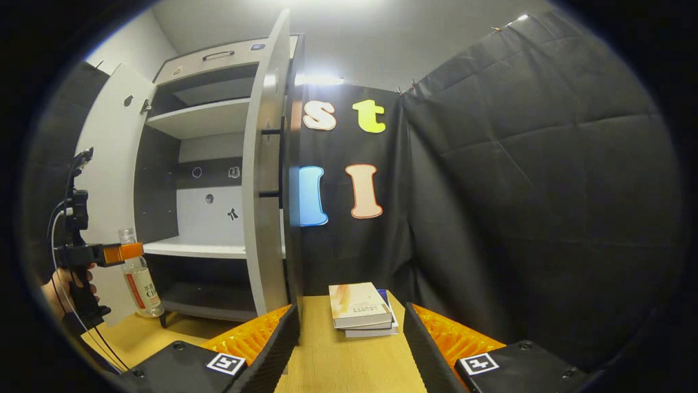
line length the spot at column 504, row 237 to the spot at column 510, row 147 (centimetres)	36.1
further back: the spot at column 231, row 142 or the spot at column 504, row 237	spot at column 231, row 142
estimated depth of the spot at column 374, row 368 (centimetres)	41.6
the spot at column 478, row 168 depth estimate (centimetres)	74.7
relative depth the spot at column 510, row 147 wrt the spot at column 267, row 73 (centimetres)	33.2
